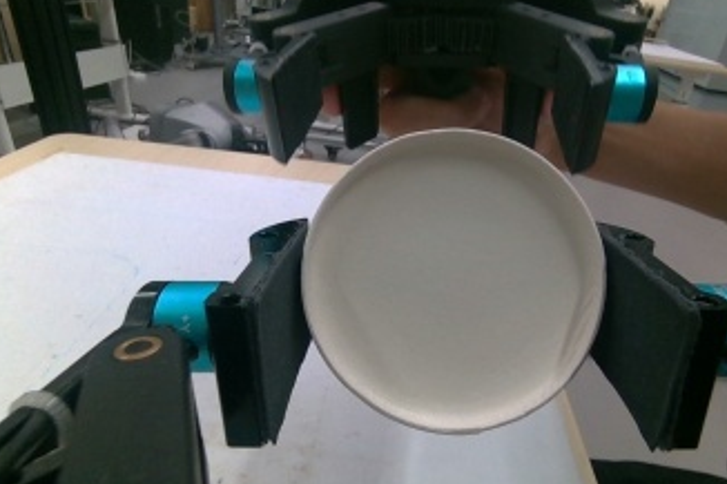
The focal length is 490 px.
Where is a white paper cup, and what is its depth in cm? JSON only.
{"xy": [456, 257], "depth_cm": 8.6}
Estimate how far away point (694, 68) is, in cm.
282.0
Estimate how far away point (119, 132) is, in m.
2.064
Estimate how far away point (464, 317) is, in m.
0.085
